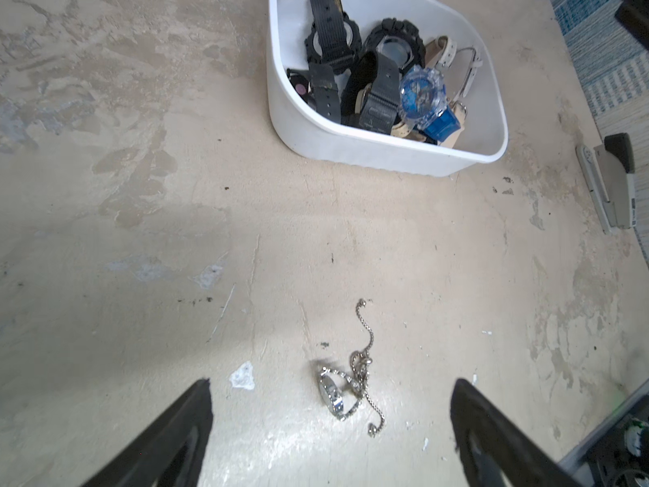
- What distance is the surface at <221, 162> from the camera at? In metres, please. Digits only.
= 0.215
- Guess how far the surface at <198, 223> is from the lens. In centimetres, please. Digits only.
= 20.0
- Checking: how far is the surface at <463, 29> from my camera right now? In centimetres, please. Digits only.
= 28.6
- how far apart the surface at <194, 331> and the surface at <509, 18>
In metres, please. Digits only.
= 0.668
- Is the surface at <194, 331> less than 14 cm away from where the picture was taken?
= no
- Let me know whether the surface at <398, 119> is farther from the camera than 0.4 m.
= no
